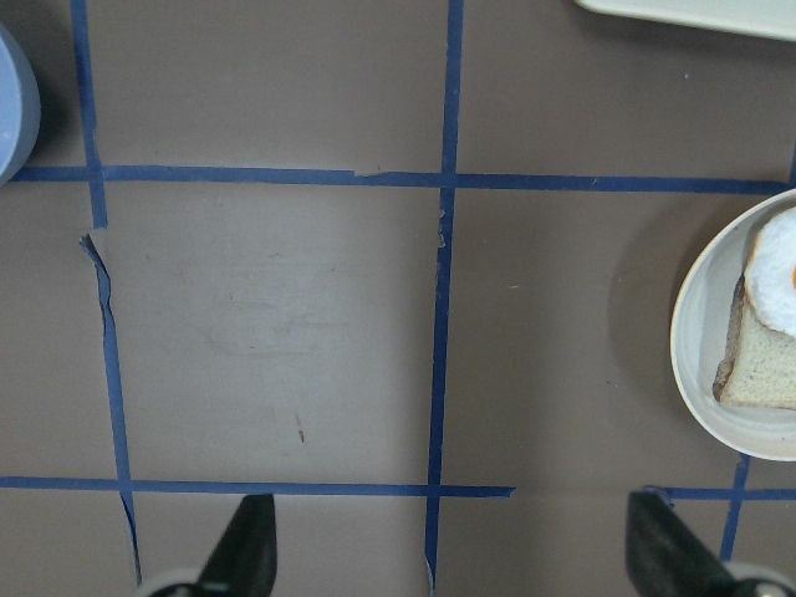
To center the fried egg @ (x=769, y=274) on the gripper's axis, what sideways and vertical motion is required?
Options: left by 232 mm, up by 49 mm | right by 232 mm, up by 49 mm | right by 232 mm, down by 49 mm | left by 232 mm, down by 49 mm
right by 232 mm, up by 49 mm

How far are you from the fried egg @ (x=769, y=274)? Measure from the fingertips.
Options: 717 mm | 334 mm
334 mm

